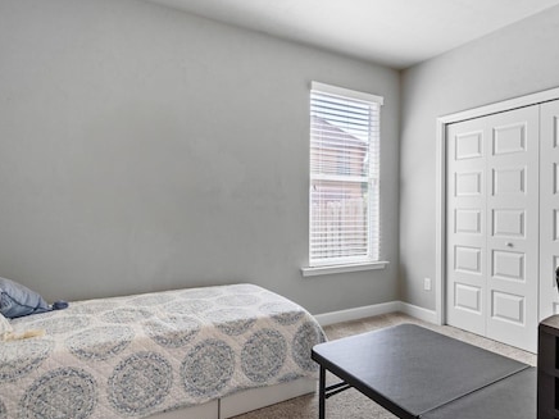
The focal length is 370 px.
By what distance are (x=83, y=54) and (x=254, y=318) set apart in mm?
2306

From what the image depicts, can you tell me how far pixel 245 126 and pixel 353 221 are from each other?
1572 mm

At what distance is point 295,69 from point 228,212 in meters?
1.56

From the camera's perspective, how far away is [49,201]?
9.20ft

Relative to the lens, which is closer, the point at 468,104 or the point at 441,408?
the point at 441,408

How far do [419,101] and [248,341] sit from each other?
3.20m

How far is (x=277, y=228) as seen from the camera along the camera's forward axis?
3.58 meters

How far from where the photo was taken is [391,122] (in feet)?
13.8

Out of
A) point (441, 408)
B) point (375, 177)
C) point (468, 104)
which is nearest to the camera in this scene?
point (441, 408)

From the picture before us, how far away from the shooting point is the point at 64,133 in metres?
2.84

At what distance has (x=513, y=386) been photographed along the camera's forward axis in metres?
1.09

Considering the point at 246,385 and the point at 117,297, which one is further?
the point at 117,297

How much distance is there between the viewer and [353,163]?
13.1 ft

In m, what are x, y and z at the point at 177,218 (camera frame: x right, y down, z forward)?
(-0.83, 0.08, 3.18)

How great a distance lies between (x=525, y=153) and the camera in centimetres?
298

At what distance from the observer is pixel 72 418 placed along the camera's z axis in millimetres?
1872

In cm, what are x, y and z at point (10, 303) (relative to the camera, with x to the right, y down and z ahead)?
(-151, 53, 227)

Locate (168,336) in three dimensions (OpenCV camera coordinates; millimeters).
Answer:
(-604, 708, 2122)

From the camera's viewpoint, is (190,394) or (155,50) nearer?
(190,394)

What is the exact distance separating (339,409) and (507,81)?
3.07m

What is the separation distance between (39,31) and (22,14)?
0.13 m

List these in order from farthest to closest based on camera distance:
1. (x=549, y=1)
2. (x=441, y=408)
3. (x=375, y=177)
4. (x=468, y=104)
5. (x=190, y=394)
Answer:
(x=375, y=177)
(x=468, y=104)
(x=549, y=1)
(x=190, y=394)
(x=441, y=408)

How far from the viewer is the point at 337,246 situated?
3.92 meters
